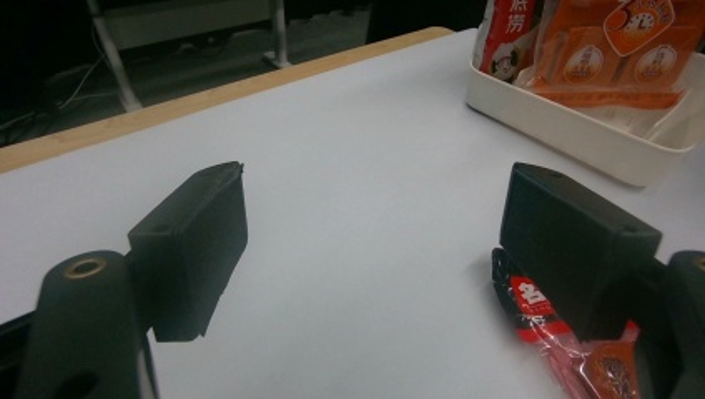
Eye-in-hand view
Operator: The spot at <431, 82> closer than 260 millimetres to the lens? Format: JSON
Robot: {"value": false}
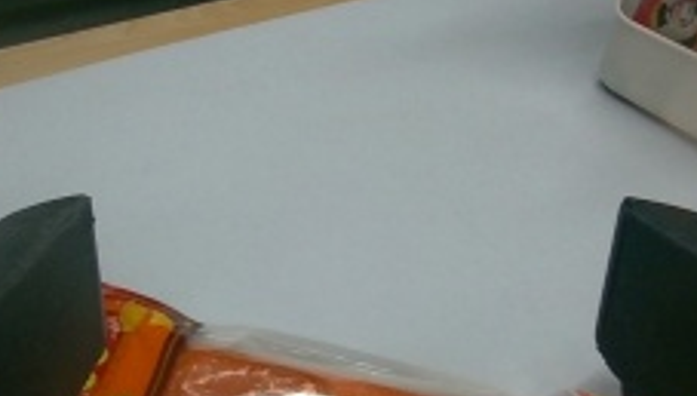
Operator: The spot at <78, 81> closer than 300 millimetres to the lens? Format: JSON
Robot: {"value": false}
